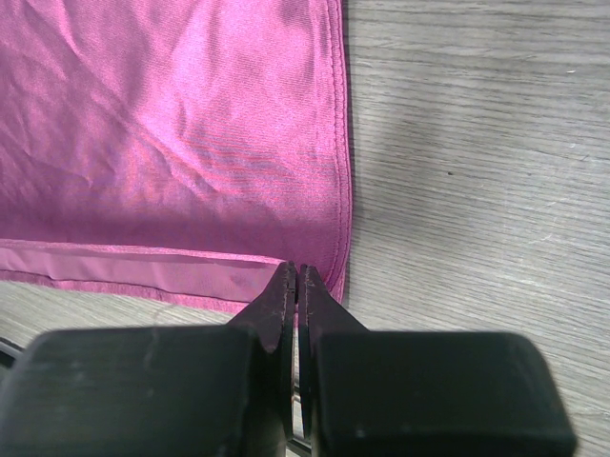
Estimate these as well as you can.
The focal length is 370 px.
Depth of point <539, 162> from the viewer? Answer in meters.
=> 0.138 meters
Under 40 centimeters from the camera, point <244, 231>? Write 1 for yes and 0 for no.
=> 1
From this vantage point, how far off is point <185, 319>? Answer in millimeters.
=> 248 millimeters
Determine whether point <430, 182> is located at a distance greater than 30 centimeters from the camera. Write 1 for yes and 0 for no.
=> 0
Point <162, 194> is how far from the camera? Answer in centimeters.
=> 21.6 centimeters
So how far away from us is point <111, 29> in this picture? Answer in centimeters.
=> 19.0 centimeters
